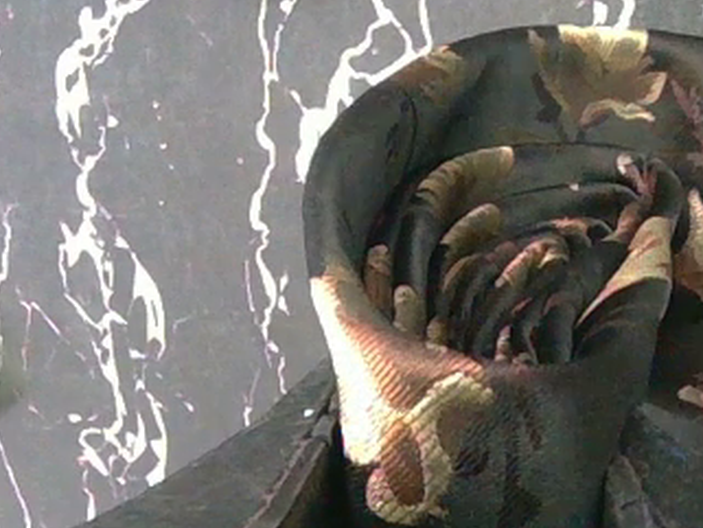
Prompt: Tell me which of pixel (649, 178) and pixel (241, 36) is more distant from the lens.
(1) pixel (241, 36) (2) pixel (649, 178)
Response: 1

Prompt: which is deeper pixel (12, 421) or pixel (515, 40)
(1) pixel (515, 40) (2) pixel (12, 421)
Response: 2

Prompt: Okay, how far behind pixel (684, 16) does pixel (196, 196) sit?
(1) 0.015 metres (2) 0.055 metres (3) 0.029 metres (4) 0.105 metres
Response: 4

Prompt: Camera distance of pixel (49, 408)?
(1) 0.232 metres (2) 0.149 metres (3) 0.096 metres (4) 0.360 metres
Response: 4

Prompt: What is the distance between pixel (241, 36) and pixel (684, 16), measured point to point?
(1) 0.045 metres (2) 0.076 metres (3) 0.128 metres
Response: 3

